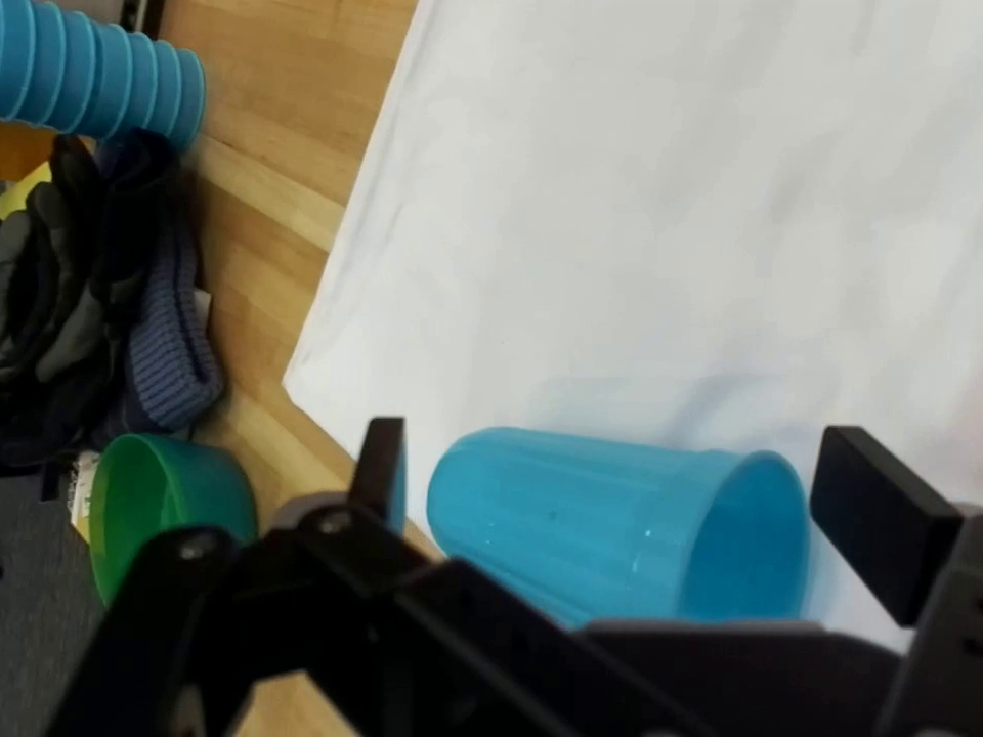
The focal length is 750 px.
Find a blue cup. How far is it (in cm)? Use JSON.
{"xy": [579, 517], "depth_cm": 23.1}
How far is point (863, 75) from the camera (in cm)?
23.6
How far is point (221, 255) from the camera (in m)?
0.491
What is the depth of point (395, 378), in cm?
38.0
